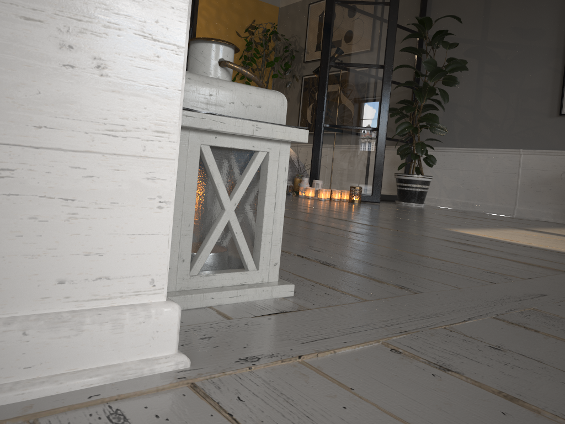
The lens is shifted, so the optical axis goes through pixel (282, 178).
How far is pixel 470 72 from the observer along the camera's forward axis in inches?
187

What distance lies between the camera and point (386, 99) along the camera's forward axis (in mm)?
4298

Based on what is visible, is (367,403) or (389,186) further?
(389,186)

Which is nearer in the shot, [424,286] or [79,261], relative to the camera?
[79,261]

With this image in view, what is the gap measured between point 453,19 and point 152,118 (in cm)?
501

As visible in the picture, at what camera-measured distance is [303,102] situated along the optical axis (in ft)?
22.0

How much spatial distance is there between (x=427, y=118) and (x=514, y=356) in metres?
3.72

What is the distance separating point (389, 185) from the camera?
16.6 ft

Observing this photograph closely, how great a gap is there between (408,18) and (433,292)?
4.51 metres

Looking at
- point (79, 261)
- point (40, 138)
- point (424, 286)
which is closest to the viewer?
point (40, 138)

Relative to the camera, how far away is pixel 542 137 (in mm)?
4177

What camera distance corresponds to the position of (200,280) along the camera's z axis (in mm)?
835

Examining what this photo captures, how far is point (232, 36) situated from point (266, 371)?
262 inches

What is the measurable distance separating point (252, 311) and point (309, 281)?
30 cm

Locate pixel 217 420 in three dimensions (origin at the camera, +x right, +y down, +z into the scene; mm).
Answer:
(-62, 232, 468)

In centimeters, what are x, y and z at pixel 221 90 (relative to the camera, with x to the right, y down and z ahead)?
(-11, -15, 84)

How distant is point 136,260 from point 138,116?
0.53 feet

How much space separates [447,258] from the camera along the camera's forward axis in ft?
5.21

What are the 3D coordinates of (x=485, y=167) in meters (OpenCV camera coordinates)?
(1.90, -0.10, 4.57)

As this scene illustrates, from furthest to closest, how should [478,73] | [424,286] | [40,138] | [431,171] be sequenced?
[431,171]
[478,73]
[424,286]
[40,138]

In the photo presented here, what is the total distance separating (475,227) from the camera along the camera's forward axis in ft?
9.46

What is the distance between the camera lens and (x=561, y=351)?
0.76m

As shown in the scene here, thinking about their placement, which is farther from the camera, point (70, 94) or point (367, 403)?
point (367, 403)
